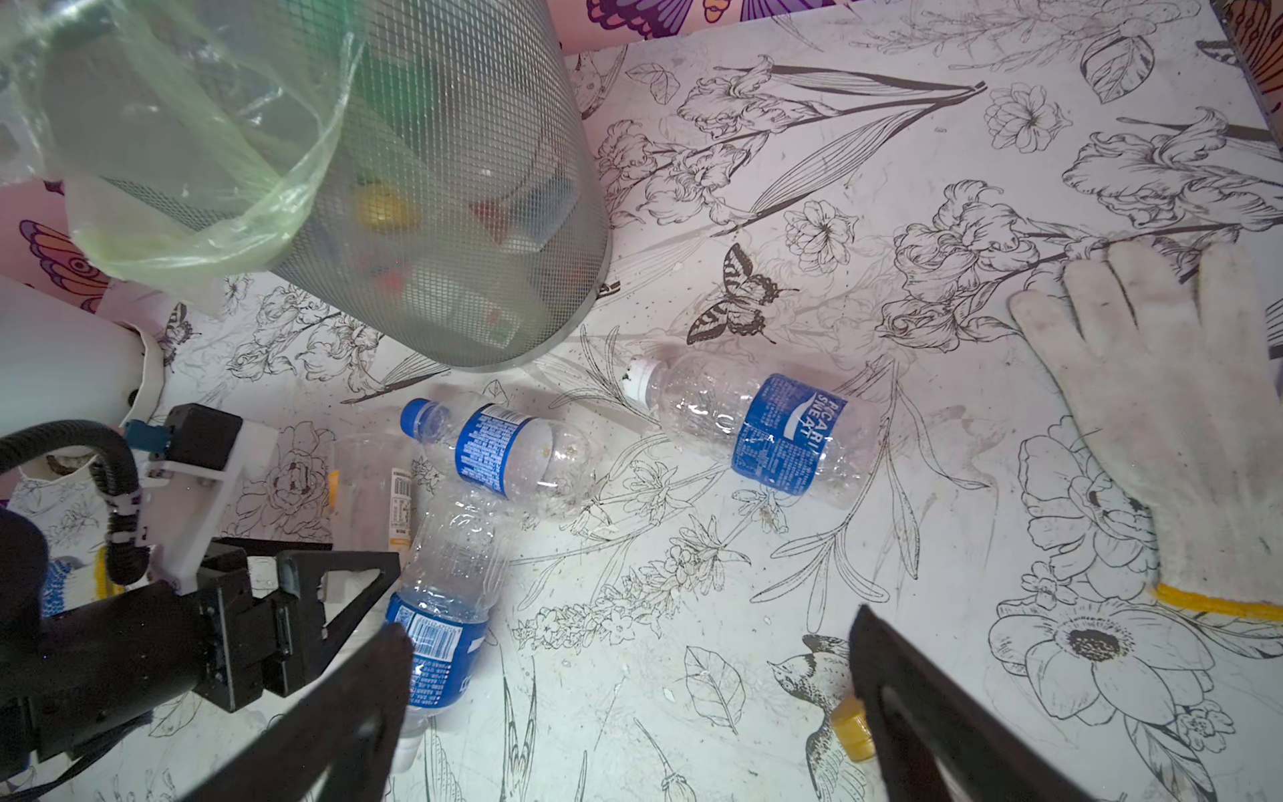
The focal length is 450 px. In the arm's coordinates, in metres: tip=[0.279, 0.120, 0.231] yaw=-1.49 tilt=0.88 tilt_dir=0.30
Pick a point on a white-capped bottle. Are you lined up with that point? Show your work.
White-capped bottle: pixel (448, 633)
Spot straight below the gripper: (715, 611)
Offset right in the image ~ -0.160 m
Offset up in the image ~ -0.013 m
Image right, in the arm's axes = (cos(yaw), sin(yaw)) = (cos(-1.49), sin(-1.49)) = (0.081, -0.997)
Image up, in the arm's axes = (-sin(yaw), cos(yaw)) = (0.997, 0.081)
Move = offset right * image right + offset up * image up = -0.160 * (0.081, -0.997) + (-0.013) * (0.997, 0.081) = (-0.026, 0.158) m
New position = tip + move = (0.279, 0.120) + (-0.026, 0.158) = (0.253, 0.278) m
Length of the move = sqrt((-0.026)**2 + 0.158**2) = 0.160 m
Lined up (within 0.02 m)? 0.160 >= 0.02, so no
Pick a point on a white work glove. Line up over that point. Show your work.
White work glove: pixel (1160, 377)
Spot straight below the gripper: (715, 611)
Offset right in the image ~ 0.277 m
Offset up in the image ~ 0.126 m
Image right, in the arm's axes = (cos(yaw), sin(yaw)) = (cos(-1.49), sin(-1.49)) = (0.081, -0.997)
Image up, in the arm's axes = (-sin(yaw), cos(yaw)) = (0.997, 0.081)
Move = offset right * image right + offset up * image up = 0.277 * (0.081, -0.997) + 0.126 * (0.997, 0.081) = (0.148, -0.266) m
New position = tip + move = (0.279, 0.120) + (0.148, -0.266) = (0.427, -0.146) m
Length of the move = sqrt(0.148**2 + (-0.266)**2) = 0.304 m
Lined up before the move (within 0.02 m)? 0.304 >= 0.02, so no
